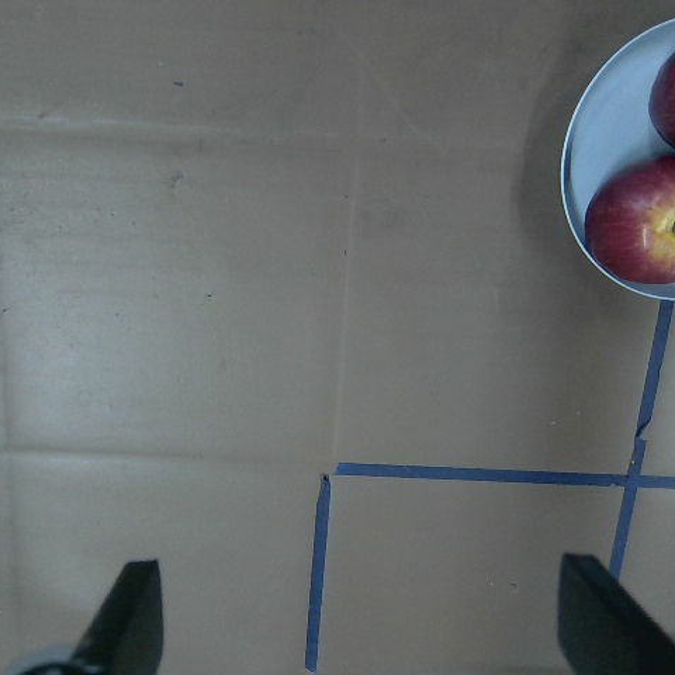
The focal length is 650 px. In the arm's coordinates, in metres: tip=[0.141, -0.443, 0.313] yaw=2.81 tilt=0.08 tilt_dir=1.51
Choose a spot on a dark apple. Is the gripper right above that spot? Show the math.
Dark apple: pixel (660, 217)
Spot straight below the gripper: (318, 341)
Offset right in the image ≈ 0.201 m
Offset up in the image ≈ 0.084 m
Image right, in the arm's axes = (cos(yaw), sin(yaw)) = (cos(2.81), sin(2.81)) = (-0.946, 0.326)
Image up, in the arm's axes = (-sin(yaw), cos(yaw)) = (-0.326, -0.946)
Move = offset right × image right + offset up × image up = 0.201 × (-0.946, 0.326) + 0.084 × (-0.326, -0.946) = (-0.218, -0.014) m
New position = tip + move = (0.141, -0.443) + (-0.218, -0.014) = (-0.077, -0.457) m
Length of the move = √((-0.218)² + (-0.014)²) = 0.218 m
Lined up (within 0.02 m)? 0.218 ≥ 0.02, so no
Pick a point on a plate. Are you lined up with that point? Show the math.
Plate: pixel (612, 134)
Spot straight below the gripper: (318, 341)
Offset right in the image ≈ 0.197 m
Offset up in the image ≈ 0.139 m
Image right, in the arm's axes = (cos(yaw), sin(yaw)) = (cos(2.81), sin(2.81)) = (-0.946, 0.326)
Image up, in the arm's axes = (-sin(yaw), cos(yaw)) = (-0.326, -0.946)
Move = offset right × image right + offset up × image up = 0.197 × (-0.946, 0.326) + 0.139 × (-0.326, -0.946) = (-0.232, -0.067) m
New position = tip + move = (0.141, -0.443) + (-0.232, -0.067) = (-0.091, -0.510) m
Length of the move = √((-0.232)² + (-0.067)²) = 0.241 m
Lined up (within 0.02 m)? 0.241 ≥ 0.02, so no
